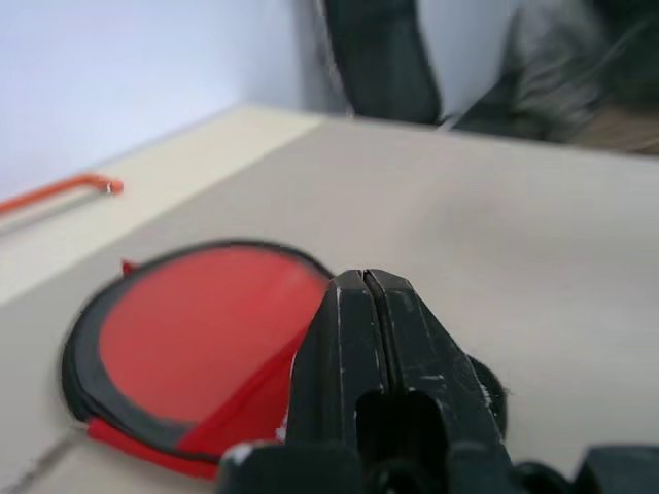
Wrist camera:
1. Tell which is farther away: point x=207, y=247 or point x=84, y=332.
point x=207, y=247
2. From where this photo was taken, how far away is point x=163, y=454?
8.0 in
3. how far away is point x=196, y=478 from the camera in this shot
7.7 in
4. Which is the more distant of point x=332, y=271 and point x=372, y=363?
point x=332, y=271
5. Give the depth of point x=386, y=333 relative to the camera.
2.7 in
